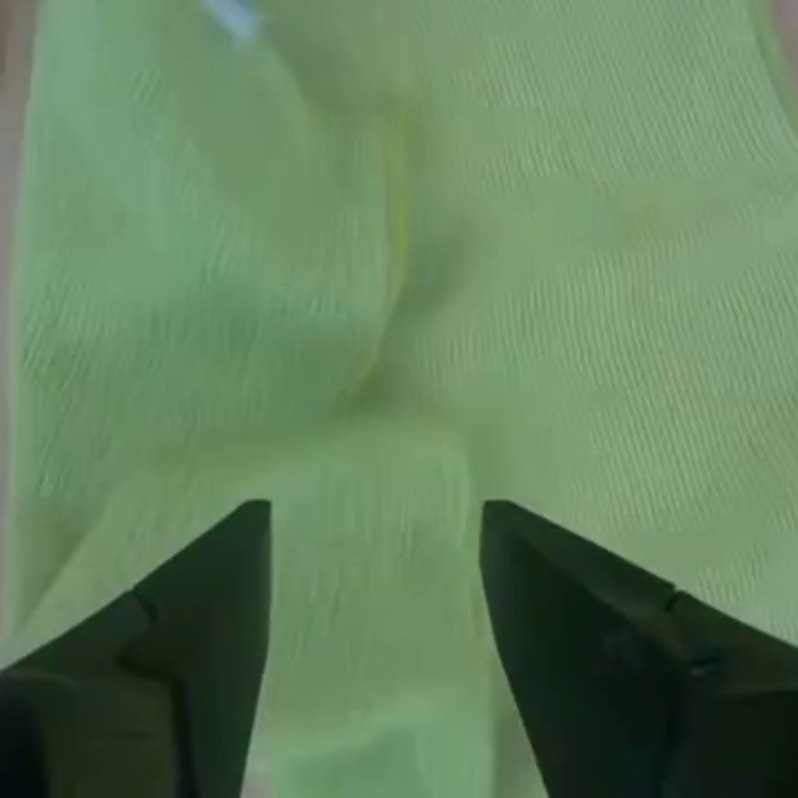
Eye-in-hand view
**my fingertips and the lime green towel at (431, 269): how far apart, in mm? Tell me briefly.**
Close to 98 millimeters.

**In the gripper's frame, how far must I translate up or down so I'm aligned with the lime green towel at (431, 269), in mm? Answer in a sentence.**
It's 23 millimeters up in the gripper's frame.

